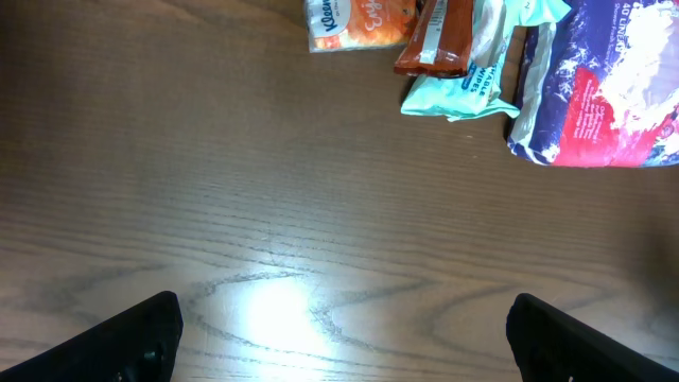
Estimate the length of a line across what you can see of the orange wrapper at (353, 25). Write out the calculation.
Physical span ≈ 7.0 cm
Endpoints: (309, 25), (414, 25)
Span in pixels = 414 − 309 = 105 px
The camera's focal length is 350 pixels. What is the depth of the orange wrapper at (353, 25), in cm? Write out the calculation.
Depth = focal length × physical span ÷ span in pixels = 350 × 7.0 ÷ 105 = 23.3 cm
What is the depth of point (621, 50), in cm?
22.3
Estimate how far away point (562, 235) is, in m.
0.313
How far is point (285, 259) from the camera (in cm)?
28.1
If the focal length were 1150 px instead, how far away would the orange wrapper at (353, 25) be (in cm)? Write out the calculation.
Depth = focal length × physical span ÷ span in pixels = 1150 × 7.0 ÷ 105 = 76.7 cm
